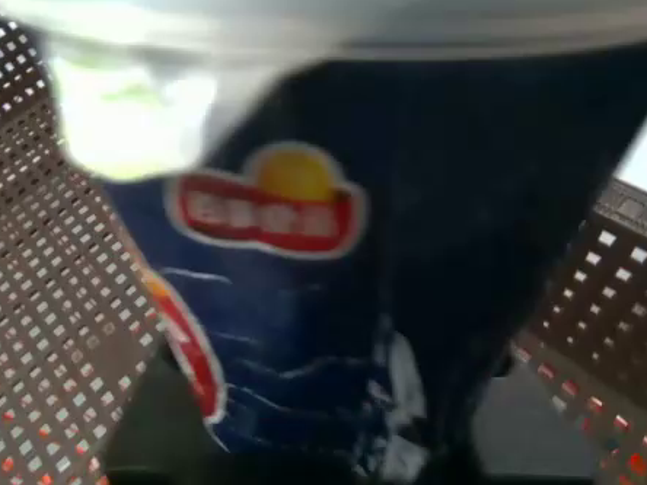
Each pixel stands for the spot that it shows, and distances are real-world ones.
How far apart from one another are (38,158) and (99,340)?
0.158 metres

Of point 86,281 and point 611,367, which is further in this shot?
point 86,281

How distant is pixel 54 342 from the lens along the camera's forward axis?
0.830ft

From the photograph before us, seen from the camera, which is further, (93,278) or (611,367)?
(93,278)

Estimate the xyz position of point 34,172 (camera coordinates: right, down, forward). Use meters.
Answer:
(-0.201, -0.049, 0.318)

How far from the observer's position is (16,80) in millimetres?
340

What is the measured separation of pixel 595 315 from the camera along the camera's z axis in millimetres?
209

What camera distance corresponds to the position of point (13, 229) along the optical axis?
0.964 feet

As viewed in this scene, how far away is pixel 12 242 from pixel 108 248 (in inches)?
2.79

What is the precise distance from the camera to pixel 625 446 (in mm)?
209

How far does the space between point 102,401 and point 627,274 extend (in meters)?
0.241

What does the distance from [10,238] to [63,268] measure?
0.051m

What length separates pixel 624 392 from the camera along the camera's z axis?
21.5 centimetres

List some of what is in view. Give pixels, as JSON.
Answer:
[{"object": "canister", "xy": [296, 278]}]

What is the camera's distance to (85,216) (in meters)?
0.291

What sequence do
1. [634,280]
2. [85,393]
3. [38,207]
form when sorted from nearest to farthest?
1. [634,280]
2. [85,393]
3. [38,207]

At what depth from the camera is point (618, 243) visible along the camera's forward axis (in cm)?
18.6

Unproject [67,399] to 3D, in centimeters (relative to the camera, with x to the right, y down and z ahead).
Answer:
(-13.4, 8.2, 23.8)
